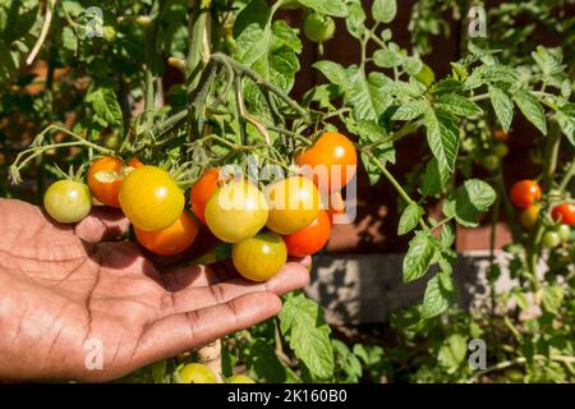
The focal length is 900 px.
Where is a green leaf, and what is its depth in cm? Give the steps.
Pixel: (308, 335)
Opposite edges: (290, 295), (326, 377)
Apparent span = sqrt((326 - 290)**2 + (377 - 295)**2) = 90 px
True span ~ 4.8 cm
Distance = focal length * true span / apparent span = 900 * 4.8 / 90 = 48.0 cm
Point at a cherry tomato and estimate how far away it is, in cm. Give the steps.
Pixel: (151, 198)
Opposite edges: (130, 173), (171, 224)
Apparent span = sqrt((171 - 130)**2 + (224 - 173)**2) = 65 px
True span ~ 2.9 cm
Distance = focal length * true span / apparent span = 900 * 2.9 / 65 = 40.2 cm
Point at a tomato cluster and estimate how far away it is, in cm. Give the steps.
Pixel: (219, 206)
Opposite edges: (45, 203), (341, 206)
Apparent span = sqrt((341 - 45)**2 + (206 - 203)**2) = 296 px
True span ~ 13.7 cm
Distance = focal length * true span / apparent span = 900 * 13.7 / 296 = 41.7 cm
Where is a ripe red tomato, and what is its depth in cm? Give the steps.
Pixel: (170, 237)
Opposite edges: (139, 243), (198, 229)
Apparent span = sqrt((198 - 139)**2 + (243 - 229)**2) = 61 px
True span ~ 2.9 cm
Distance = focal length * true span / apparent span = 900 * 2.9 / 61 = 42.8 cm
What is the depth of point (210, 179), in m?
0.412
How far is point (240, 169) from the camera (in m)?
0.407
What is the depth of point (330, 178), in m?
0.423
